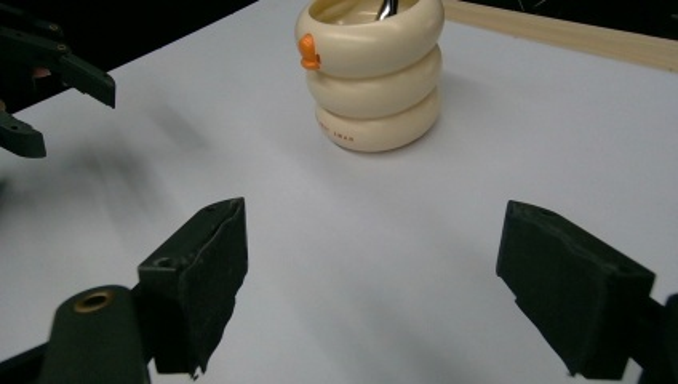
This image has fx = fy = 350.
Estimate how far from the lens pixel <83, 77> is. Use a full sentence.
The distance between the camera and pixel <83, 77> comes out to 9.8 inches.

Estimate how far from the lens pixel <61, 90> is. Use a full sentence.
The distance between the camera and pixel <61, 90> comes out to 19.1 inches.

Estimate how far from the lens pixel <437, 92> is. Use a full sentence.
The distance between the camera and pixel <437, 92> comes out to 10.4 inches.

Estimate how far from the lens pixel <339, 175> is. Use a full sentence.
The distance between the camera and pixel <339, 175> comes out to 10.5 inches.

